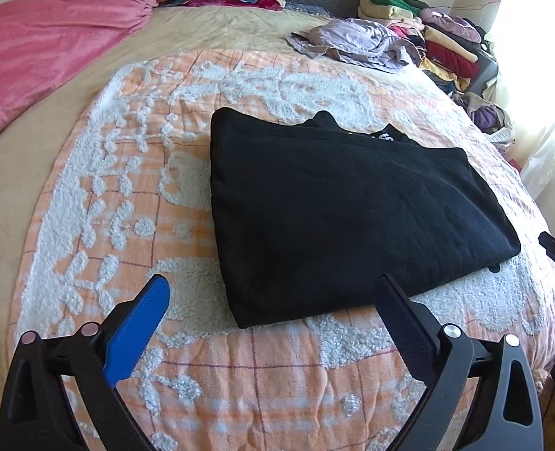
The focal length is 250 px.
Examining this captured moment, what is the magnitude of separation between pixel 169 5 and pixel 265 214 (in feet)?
5.533

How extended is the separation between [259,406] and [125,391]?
9.7 centimetres

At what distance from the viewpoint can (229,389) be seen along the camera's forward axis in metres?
0.146

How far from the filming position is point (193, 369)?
149 millimetres

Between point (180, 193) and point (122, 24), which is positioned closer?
point (180, 193)

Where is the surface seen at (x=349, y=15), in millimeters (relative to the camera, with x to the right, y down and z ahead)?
(583, -1616, 1395)

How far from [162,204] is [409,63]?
93.4 cm

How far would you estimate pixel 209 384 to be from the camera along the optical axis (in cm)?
14.5

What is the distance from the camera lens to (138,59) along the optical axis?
1.441ft

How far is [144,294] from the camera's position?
3.51 inches

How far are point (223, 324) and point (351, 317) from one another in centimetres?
10.2

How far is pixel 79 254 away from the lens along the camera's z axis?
17.4 cm

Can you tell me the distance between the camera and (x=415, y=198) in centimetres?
25.1

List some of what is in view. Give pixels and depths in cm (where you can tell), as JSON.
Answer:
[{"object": "crumpled lilac garment", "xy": [356, 42], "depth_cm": 62.6}, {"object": "pink duvet", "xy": [25, 54]}, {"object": "black garment", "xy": [344, 209], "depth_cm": 22.0}]

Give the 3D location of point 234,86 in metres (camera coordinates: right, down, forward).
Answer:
(-0.072, -0.236, 0.378)

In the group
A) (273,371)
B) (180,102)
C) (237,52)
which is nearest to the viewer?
(273,371)

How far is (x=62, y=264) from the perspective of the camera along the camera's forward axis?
6.46 inches

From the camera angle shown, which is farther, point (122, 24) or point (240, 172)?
point (122, 24)
